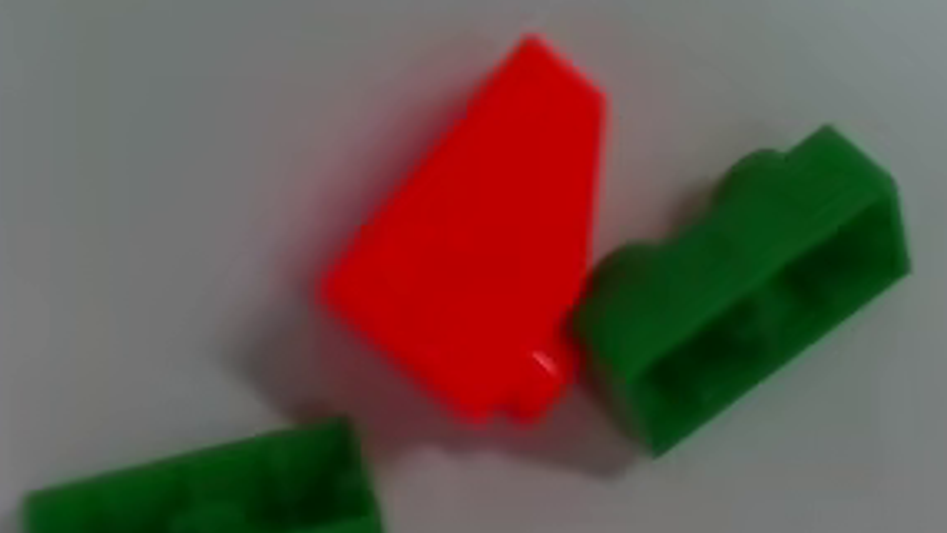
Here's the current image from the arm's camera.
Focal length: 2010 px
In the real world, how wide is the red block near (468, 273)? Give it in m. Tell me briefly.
0.018 m

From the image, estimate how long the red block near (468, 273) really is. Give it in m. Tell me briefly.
I'd put the red block near (468, 273) at 0.027 m.

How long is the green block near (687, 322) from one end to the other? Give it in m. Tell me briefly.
It's about 0.032 m long.

